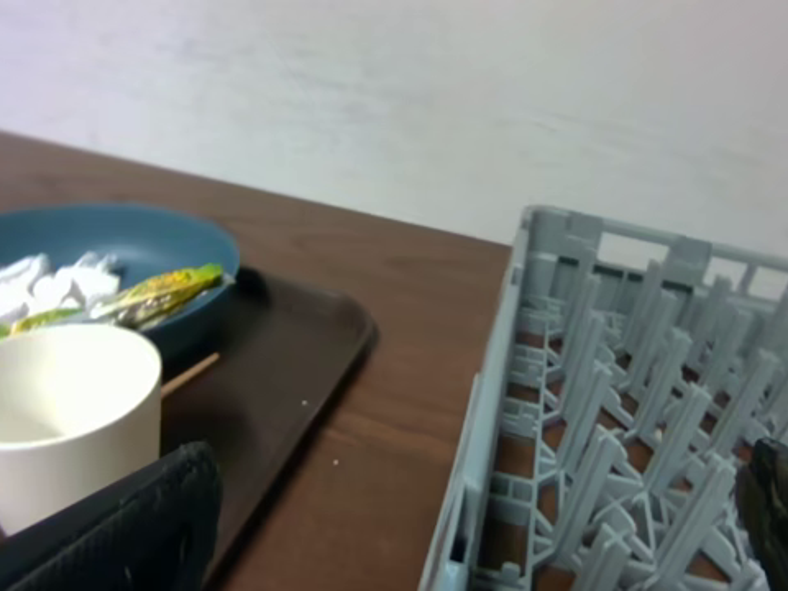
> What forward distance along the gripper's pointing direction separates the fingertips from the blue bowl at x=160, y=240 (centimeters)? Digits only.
34.0
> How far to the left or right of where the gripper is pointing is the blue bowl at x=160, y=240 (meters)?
left: 0.258
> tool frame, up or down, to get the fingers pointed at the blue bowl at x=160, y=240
down
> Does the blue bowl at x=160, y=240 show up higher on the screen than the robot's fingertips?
yes
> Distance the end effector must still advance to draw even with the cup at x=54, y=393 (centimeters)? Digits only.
12.8
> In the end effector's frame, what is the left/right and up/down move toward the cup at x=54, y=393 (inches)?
left: 7.6, then down: 2.8
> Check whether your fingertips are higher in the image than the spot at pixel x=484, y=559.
yes
